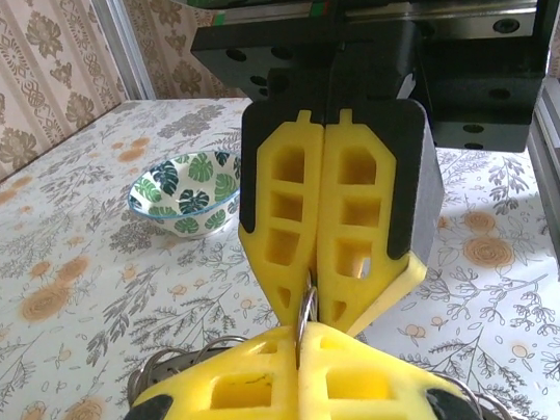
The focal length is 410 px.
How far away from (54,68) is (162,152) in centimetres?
27.7

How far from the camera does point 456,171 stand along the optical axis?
442 mm

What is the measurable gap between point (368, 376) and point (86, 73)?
2.700 ft

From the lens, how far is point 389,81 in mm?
99

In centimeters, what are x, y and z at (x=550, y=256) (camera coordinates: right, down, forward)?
(22.2, 3.8, 32.5)

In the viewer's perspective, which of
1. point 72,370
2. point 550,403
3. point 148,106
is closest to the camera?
point 550,403

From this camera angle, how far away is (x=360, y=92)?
0.334ft

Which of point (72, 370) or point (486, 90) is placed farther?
point (72, 370)

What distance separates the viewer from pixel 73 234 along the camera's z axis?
0.46 meters

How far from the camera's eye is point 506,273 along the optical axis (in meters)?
0.32

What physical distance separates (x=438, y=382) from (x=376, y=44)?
0.08m

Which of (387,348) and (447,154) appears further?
(447,154)

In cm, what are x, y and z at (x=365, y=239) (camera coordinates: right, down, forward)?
(2.2, 0.8, 10.4)

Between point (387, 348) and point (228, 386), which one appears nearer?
point (228, 386)

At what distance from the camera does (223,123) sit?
64.8 centimetres

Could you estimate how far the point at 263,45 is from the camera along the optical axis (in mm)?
116

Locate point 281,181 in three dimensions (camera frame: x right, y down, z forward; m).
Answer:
(0.000, -0.008, 0.114)

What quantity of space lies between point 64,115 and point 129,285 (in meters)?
0.47

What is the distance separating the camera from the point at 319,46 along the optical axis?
11.0 cm

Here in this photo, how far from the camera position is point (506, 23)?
98mm

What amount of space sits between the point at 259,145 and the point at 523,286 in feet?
0.93

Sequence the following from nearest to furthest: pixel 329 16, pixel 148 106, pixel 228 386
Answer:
pixel 228 386
pixel 329 16
pixel 148 106

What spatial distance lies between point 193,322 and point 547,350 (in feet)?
0.84
